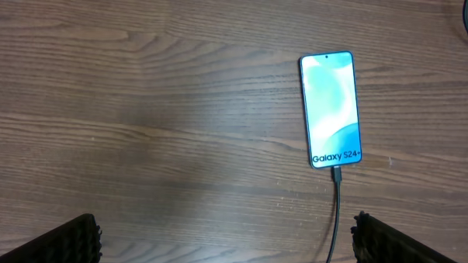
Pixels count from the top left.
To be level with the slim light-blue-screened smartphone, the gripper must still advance 261 millimetres.
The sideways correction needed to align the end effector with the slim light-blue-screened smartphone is 154 millimetres right.
